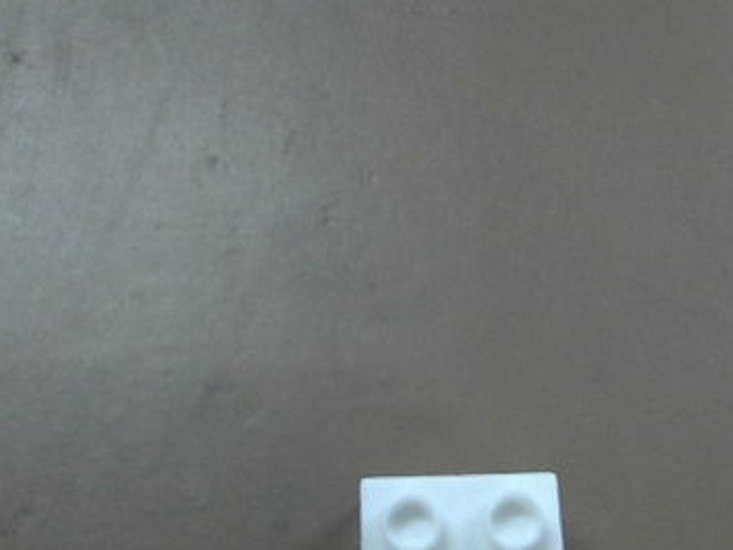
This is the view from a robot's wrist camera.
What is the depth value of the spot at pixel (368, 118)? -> It's roughly 7.9 in from the lens.
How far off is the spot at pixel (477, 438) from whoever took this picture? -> Estimated at 6.9 in.
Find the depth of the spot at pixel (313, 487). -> Roughly 6.8 in from the viewpoint.
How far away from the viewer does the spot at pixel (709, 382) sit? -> Depth: 7.0 in.
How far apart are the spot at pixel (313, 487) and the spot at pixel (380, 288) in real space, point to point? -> Roughly 1.6 in in a straight line.
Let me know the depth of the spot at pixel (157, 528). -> Its depth is about 6.7 in.
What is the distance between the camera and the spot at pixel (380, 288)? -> Its depth is about 7.4 in.
